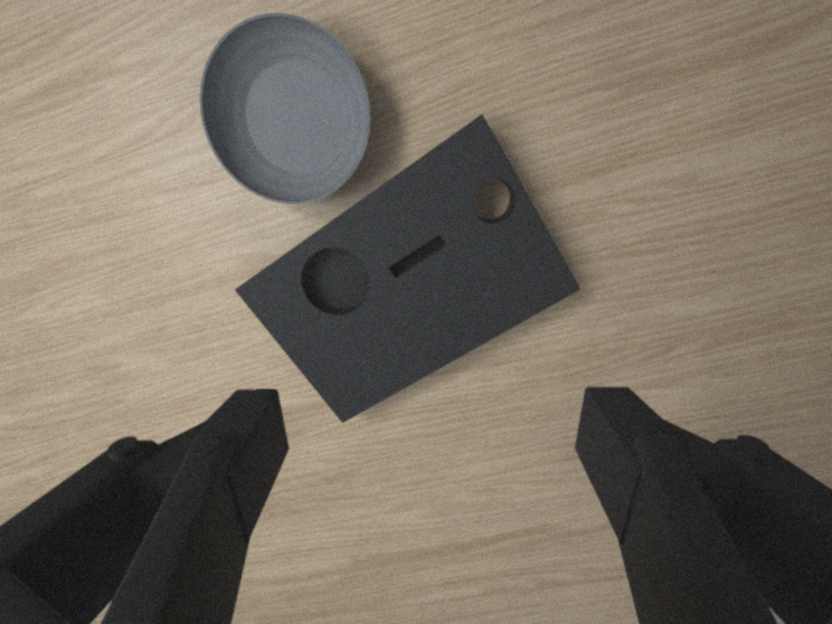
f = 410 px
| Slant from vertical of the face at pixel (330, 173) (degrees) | 54° |
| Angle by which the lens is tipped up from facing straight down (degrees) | 19° |
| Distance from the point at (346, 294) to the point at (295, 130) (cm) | 10 cm |
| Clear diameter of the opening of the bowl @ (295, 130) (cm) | 9 cm |
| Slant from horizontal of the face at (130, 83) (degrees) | 0° |
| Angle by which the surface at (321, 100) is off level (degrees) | 0° |
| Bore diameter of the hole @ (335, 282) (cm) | 4 cm |
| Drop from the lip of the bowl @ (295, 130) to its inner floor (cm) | 2 cm |
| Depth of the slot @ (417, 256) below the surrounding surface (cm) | 1 cm |
